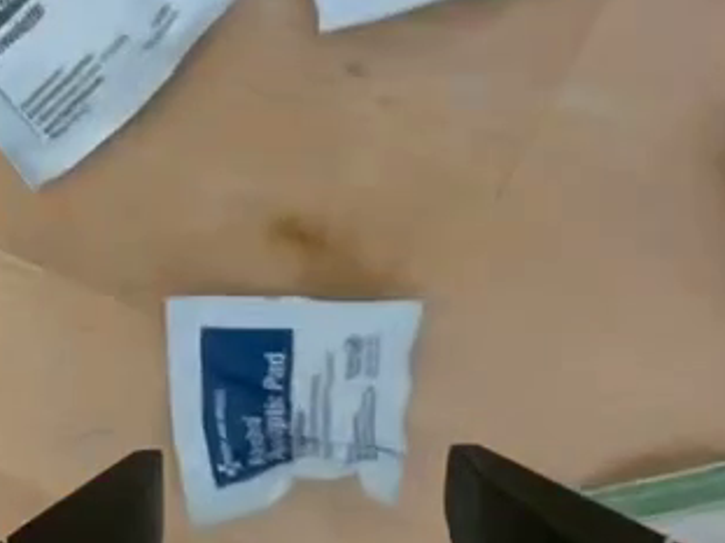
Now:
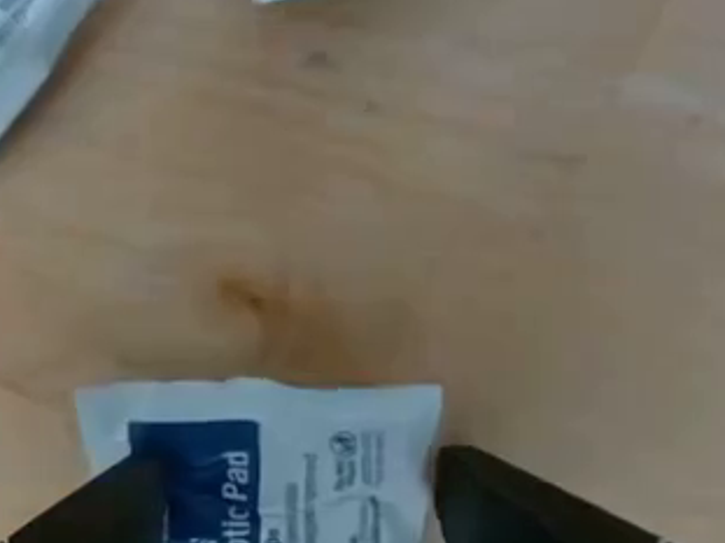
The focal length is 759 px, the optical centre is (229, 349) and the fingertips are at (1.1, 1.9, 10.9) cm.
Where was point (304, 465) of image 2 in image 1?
[325, 360]
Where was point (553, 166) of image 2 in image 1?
[507, 148]
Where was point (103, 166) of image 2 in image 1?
[202, 138]
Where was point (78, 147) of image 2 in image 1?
[186, 124]
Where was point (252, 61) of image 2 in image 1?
[310, 69]
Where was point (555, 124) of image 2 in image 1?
[510, 119]
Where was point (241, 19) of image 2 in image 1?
[304, 41]
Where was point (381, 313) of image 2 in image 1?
[387, 245]
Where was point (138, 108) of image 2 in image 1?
[230, 98]
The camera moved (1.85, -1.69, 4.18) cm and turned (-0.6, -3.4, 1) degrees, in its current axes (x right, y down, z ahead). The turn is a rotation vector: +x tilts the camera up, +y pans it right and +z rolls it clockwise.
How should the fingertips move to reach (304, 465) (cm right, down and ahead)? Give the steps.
Same point in image 1: (325, 360)
Lens distortion: small
Without the rotation = (325, 360) rotated by (0.6, 3.4, -1) degrees = (371, 350)
Shift in y = 350 − 465 = -115 px
Pixels from centre = 350 − 349 = 1 px
Depth = (focal length × move down − pixels from centre × move ahead) / shift = (759 × (-1.69) − 1 × 4.18) / (-115) = (-1282.71 − 4.18) / (-115) = -1286.89 / (-115) = 11.2 cm
Right of the camera = (x − centre x) × depth / focal length = (304 − 229) × 11.2 / 759 = 1.1 cm
Down from the camera = (y − centre y) × depth / focal length = (465 − 349) × 11.2 / 759 = 1.7 cm
From the fingertips = (right, down, depth) − fingertips = (1.1, 1.7, 11.2) − (1.1, 1.9, 10.9) = (0.0, -0.2, 0.3) cm
Would the fingertips close on that exact spot? yes
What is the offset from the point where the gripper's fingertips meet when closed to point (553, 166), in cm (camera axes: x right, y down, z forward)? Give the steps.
Same point in image 1: (507, 148)
Lens distortion: small
Without the rotation = (507, 148) rotated by (0.6, 3.4, -1) degrees = (556, 129)
Shift in y = 129 − 166 = -37 px
Pixels from centre = 129 − 349 = -220 px
Depth = (focal length × move down − pixels from centre × move ahead) / shift = (759 × (-1.69) − (-220) × 4.18) / (-37) = (-1282.71 − (-919.6)) / (-37) = -363.11 / (-37) = 9.8 cm
Right of the camera = (x − centre x) × depth / focal length = (553 − 229) × 9.8 / 759 = 4.2 cm
Down from the camera = (y − centre y) × depth / focal length = (166 − 349) × 9.8 / 759 = -2.4 cm
From the fingertips = (right, down, depth) − fingertips = (4.2, -2.4, 9.8) − (1.1, 1.9, 10.9) = (3.1, -4.3, -1.1) cm
Would the fingertips close on that exact spot? no
